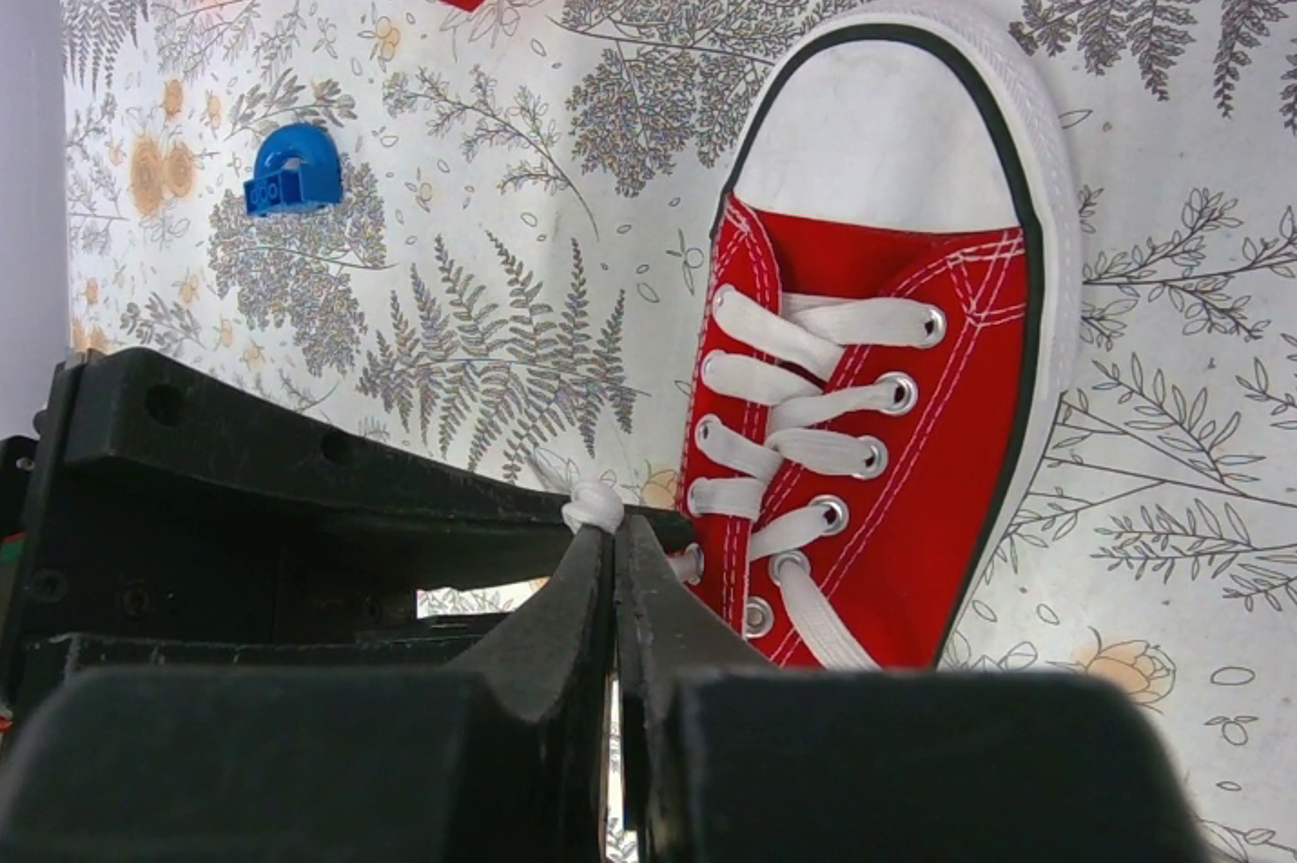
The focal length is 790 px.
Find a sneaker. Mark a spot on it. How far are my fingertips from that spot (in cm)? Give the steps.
Where the fingertips would meet: pixel (616, 533), depth ≈ 14.9 cm
Sneaker: pixel (887, 338), depth ≈ 17.4 cm
Ahead = object depth − fingertip depth = 17.4 − 14.9 = 2.5 cm
Right of the fingertips ≈ 6.0 cm
Down from the fingertips ≈ -4.0 cm
Straight-line distance = √(ahead² + right² + down²) = √(2.5² + 6.0² + (-4.0)²) = 7.6 cm
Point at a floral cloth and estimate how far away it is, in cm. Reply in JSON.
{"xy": [461, 314], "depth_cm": 31.8}
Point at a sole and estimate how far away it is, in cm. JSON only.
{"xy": [951, 29], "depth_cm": 16.2}
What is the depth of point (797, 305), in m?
0.186
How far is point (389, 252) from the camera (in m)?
0.340
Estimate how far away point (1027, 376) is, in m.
0.174
